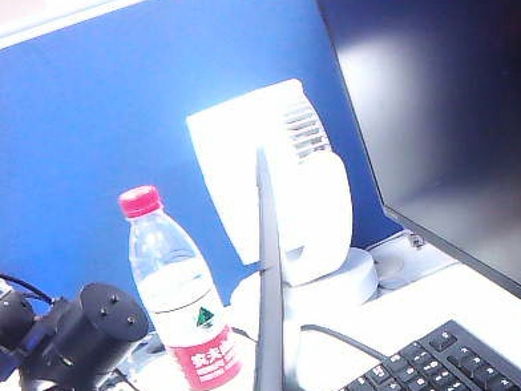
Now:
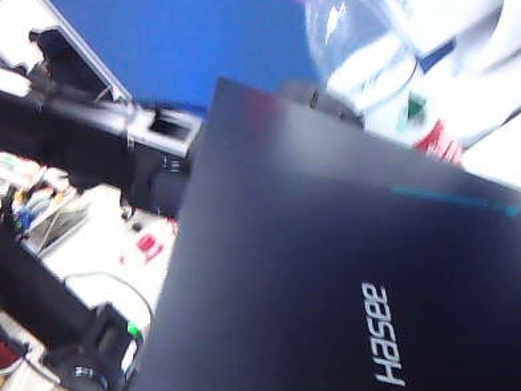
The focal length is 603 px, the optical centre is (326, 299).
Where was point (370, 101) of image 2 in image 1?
[168, 306]
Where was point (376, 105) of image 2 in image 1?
[172, 310]
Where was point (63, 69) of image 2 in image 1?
out of view
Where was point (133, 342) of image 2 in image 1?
out of view
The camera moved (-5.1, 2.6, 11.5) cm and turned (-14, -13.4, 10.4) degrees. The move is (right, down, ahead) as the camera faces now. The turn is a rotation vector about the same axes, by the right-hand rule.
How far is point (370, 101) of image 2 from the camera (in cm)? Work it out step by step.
Match in image 1: (168, 306)
Lens distortion: small
Corrected for the turn = (168, 306) rotated by (14, 13.4, -10.4) degrees = (301, 174)
Shift in y = 174 - 101 = 73 px
Pixels from centre = 174 - 299 = -125 px
Depth = (focal length × move down - pixels from centre × move ahead) / shift = (603 × 2.6 - (-125) × 11.5) / 73 = (1567.8 - (-1437.5)) / 73 = 3005.3 / 73 = 41.2 cm
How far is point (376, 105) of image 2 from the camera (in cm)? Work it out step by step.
Match in image 1: (172, 310)
Lens distortion: small
Corrected for the turn = (172, 310) rotated by (14, 13.4, -10.4) degrees = (306, 177)
Shift in y = 177 - 105 = 72 px
Pixels from centre = 177 - 299 = -122 px
Depth = (focal length × move down - pixels from centre × move ahead) / shift = (603 × 2.6 - (-122) × 11.5) / 72 = (1567.8 - (-1403)) / 72 = 2970.8 / 72 = 41.3 cm
